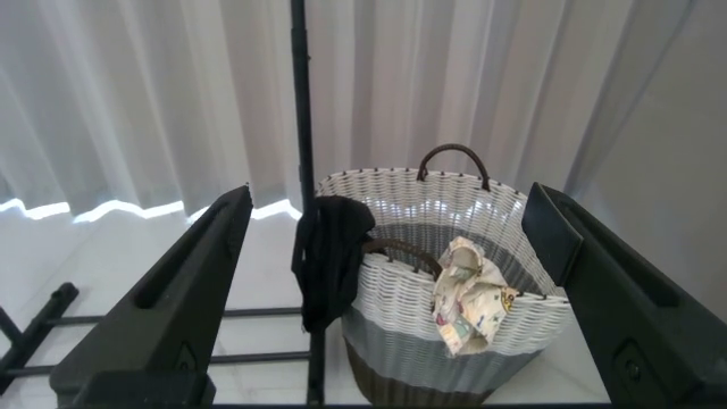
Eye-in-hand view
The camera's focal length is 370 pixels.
The distance from the camera to pixel (412, 277) is 54.8 centimetres.
Given pixel (342, 168) and pixel (383, 291), the farther one from the lens is pixel (342, 168).
The camera is separated from pixel (450, 52) by 114.8 centimetres.
Pixel (68, 341) sits 92.3 centimetres from the camera.
Of pixel (390, 82) and pixel (517, 180), the one nearer the lens is pixel (390, 82).
